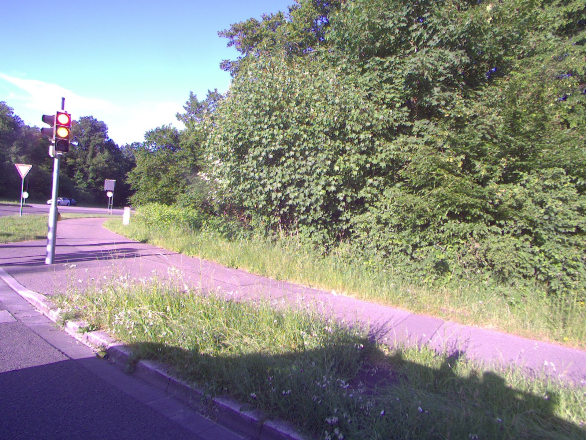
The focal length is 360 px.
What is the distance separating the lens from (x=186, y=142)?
28.7m

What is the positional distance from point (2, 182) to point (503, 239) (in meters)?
76.4

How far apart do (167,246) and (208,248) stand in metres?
1.97

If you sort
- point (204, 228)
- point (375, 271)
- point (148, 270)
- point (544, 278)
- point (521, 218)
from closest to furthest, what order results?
point (544, 278)
point (521, 218)
point (148, 270)
point (375, 271)
point (204, 228)

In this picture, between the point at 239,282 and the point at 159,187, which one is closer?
the point at 239,282

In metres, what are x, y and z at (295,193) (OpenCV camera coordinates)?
(0.05, -0.71, 10.16)

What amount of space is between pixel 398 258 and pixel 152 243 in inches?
329

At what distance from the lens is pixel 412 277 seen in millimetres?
8195

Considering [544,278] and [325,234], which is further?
[325,234]

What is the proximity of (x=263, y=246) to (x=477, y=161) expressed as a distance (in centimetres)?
609

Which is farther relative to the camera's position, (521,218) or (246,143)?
(246,143)

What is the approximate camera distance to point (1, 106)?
6329 centimetres

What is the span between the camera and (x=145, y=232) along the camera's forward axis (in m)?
15.1

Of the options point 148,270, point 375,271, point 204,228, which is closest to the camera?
point 148,270

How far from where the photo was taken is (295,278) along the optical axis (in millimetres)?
8300

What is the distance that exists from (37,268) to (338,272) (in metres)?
6.58

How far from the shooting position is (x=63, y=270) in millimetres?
7340

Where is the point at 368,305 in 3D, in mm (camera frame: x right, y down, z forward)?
(1408, 1541, 6827)

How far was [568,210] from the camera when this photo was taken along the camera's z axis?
697 centimetres

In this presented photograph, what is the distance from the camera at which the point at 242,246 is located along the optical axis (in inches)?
414

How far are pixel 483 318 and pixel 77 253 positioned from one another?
961 centimetres

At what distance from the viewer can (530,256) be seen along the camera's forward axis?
7121 millimetres

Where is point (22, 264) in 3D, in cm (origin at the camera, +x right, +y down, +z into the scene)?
(-580, 93, 750)
